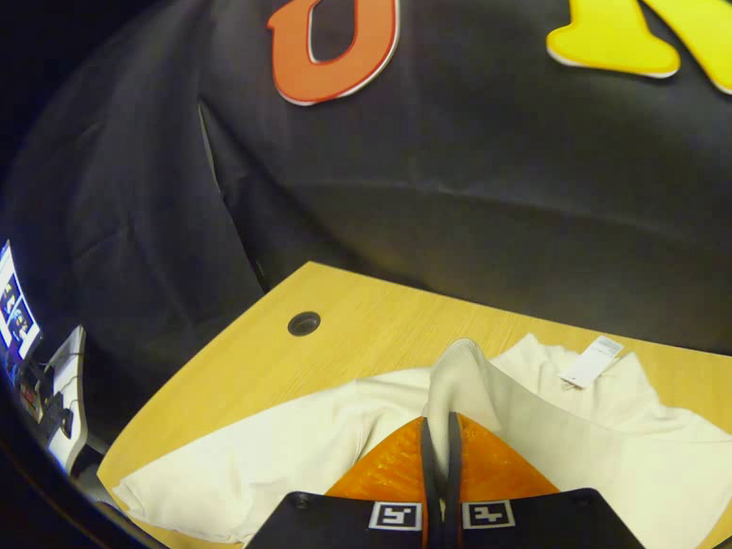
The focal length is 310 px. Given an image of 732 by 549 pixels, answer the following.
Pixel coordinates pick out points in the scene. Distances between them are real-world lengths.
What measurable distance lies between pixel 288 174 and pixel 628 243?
23.36 inches

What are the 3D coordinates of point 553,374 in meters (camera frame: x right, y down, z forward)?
(0.195, 0.123, 0.265)

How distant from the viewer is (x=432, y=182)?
38.8cm

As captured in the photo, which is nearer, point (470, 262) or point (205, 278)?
point (470, 262)

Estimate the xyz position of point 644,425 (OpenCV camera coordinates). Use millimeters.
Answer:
(274, 182, 179)

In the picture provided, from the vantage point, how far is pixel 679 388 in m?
0.197

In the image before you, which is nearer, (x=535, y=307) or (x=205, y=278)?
(x=535, y=307)

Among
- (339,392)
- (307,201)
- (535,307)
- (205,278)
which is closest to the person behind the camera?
(339,392)

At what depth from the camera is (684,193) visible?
0.175 metres

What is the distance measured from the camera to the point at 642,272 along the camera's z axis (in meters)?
0.259

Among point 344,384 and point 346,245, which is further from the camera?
point 346,245

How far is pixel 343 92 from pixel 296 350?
44.2cm

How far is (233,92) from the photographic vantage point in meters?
0.542

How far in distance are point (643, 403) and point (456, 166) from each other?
393 mm

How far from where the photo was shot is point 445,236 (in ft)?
1.407

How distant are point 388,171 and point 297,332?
31.1 centimetres

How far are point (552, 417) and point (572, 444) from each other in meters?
0.038

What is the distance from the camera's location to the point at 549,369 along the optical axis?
272 mm

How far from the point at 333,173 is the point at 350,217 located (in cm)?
9.3

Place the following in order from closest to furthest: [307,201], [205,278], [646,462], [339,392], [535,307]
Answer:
[646,462], [339,392], [535,307], [307,201], [205,278]

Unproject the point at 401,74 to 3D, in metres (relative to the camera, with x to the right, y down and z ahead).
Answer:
(0.025, -0.293, 0.318)

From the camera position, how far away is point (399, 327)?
0.437 m

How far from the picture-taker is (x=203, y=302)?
823mm
